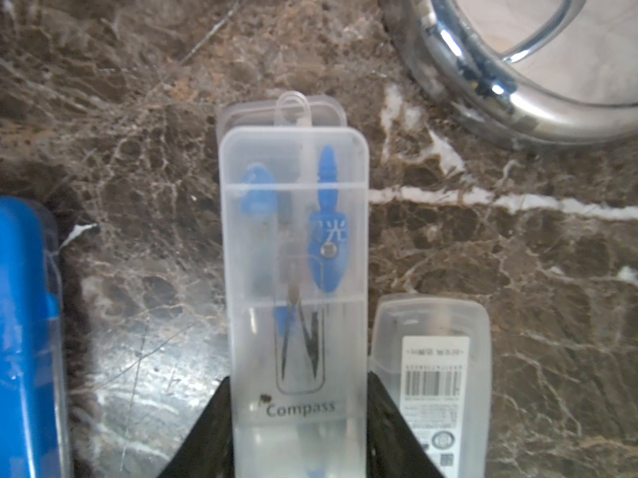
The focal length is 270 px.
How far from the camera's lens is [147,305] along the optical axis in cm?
10.7

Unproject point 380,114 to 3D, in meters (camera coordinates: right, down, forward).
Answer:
(0.024, -0.046, 0.108)

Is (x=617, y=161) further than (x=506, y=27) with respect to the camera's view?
Yes

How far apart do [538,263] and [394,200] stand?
6.9cm

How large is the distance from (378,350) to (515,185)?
85 mm

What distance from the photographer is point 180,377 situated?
4.42 inches

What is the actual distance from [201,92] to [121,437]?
0.142 meters

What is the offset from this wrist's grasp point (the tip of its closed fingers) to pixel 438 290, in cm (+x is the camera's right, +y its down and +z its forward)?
(5.7, -2.9, 2.4)

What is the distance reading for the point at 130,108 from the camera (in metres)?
0.098

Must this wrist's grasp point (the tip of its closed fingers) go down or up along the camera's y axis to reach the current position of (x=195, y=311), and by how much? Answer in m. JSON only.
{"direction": "up", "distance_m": 0.021}

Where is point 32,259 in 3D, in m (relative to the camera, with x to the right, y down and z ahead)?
(-0.102, 0.007, 0.088)

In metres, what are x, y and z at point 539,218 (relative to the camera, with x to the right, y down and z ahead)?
(0.092, -0.008, 0.120)

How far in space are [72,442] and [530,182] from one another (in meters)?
0.223

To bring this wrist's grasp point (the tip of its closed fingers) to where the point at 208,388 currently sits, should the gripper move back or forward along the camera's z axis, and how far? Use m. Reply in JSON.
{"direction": "forward", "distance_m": 0.019}

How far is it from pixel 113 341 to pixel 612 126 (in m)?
0.203

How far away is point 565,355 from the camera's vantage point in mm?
130

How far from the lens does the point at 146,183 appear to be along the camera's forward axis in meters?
0.101

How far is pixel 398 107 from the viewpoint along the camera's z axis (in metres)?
0.109

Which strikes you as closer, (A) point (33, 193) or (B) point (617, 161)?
(A) point (33, 193)

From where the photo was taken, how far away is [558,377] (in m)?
0.131

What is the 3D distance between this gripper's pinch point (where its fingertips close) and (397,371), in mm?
36

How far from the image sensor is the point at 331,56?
10.3cm

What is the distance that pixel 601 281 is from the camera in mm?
127

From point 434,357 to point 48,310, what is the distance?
144 millimetres

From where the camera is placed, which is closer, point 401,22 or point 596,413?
point 401,22
